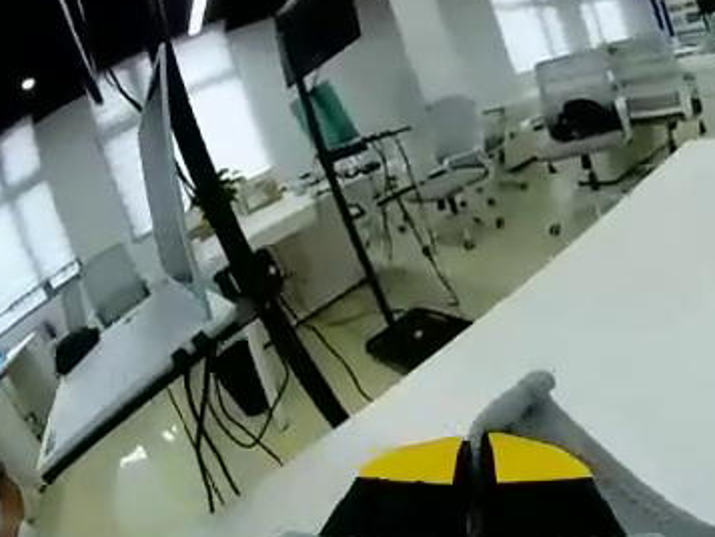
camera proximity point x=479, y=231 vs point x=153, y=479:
point x=153, y=479
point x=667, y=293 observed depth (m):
0.31
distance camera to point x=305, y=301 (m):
2.88
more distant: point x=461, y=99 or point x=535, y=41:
point x=535, y=41
